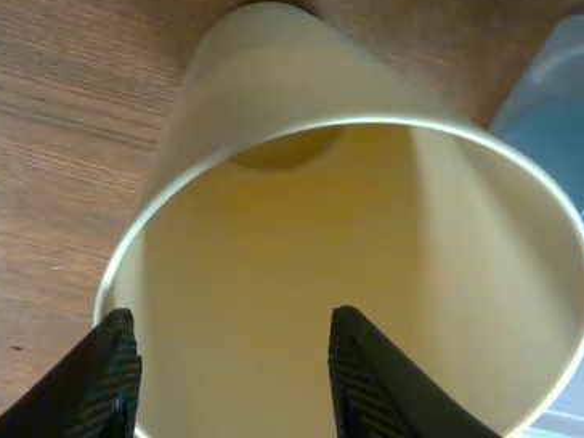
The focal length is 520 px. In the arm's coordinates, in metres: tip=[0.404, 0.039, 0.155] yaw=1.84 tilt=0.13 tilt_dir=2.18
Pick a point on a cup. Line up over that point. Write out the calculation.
Cup: at (336, 198)
Spot straight below the gripper: (197, 80)
Error right in the image ≈ 0.052 m
Error up in the image ≈ -0.033 m
Image right, in the arm's axes = (cos(yaw), sin(yaw)) = (cos(1.84), sin(1.84)) = (-0.266, 0.964)
Image up, in the arm's axes = (-sin(yaw), cos(yaw)) = (-0.964, -0.266)
Move = error right · image right + error up · image up = 0.052 · (-0.266, 0.964) + (-0.033) · (-0.964, -0.266) = (0.018, 0.059) m
New position = tip + move = (0.404, 0.039) + (0.018, 0.059) = (0.422, 0.098) m
Distance to move = √(0.018² + 0.059²) = 0.062 m
Lined up before the move (within 0.02 m)? 0.062 ≥ 0.02, so no
